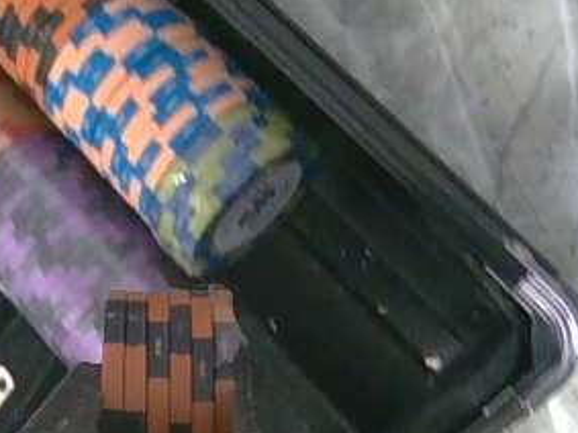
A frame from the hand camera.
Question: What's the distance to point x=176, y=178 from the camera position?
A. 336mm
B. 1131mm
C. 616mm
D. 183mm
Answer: D

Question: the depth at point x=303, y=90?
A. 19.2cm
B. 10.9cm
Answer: A

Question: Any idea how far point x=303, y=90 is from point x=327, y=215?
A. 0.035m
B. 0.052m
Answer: A

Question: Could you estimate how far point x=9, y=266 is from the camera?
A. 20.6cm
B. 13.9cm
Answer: A

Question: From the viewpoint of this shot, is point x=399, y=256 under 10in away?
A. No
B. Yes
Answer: B

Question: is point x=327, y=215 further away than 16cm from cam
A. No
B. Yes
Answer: B

